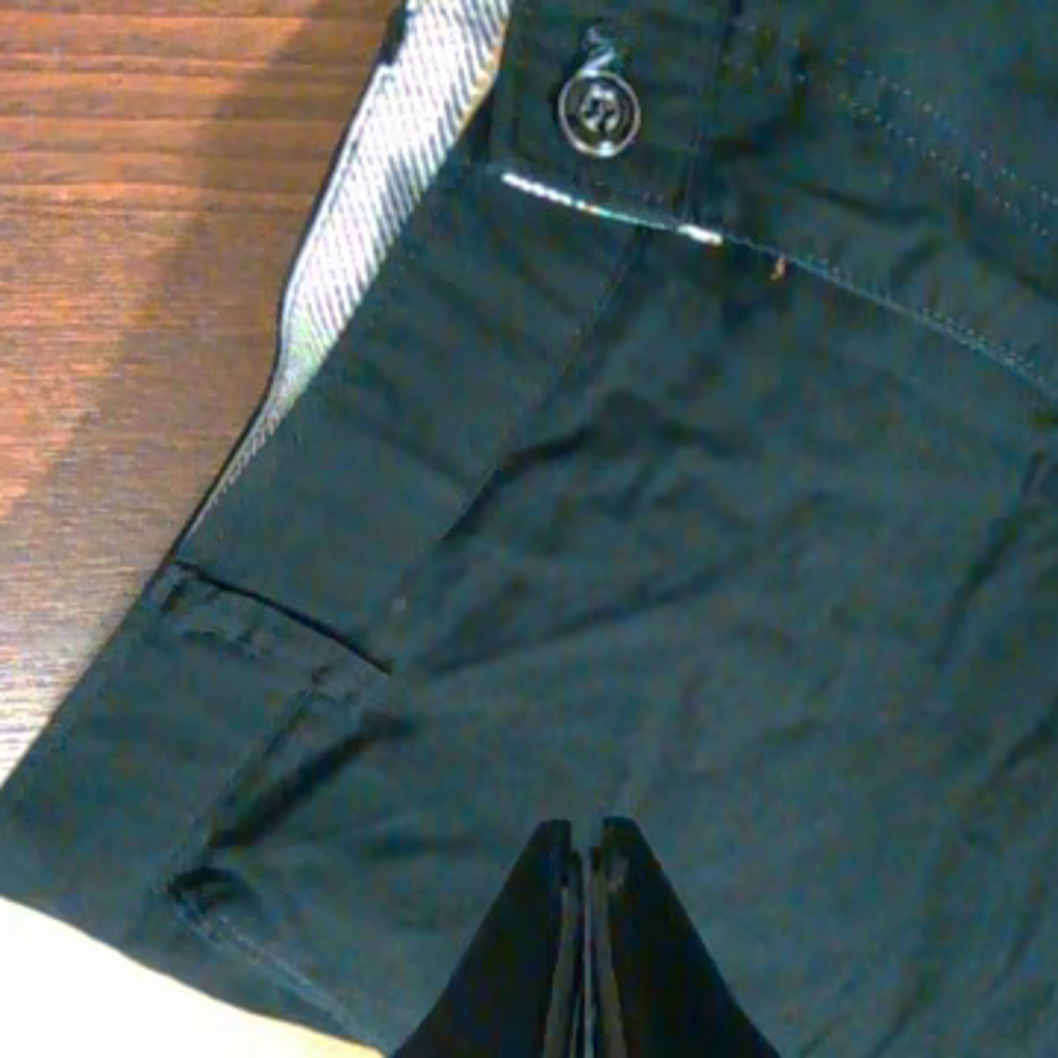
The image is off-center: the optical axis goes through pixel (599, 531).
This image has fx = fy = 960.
Prompt: Taking the camera as the origin, where is the metal snap? Express it as x, y, z in mm along x right, y up, z backward.
Response: [0, 78, -175]

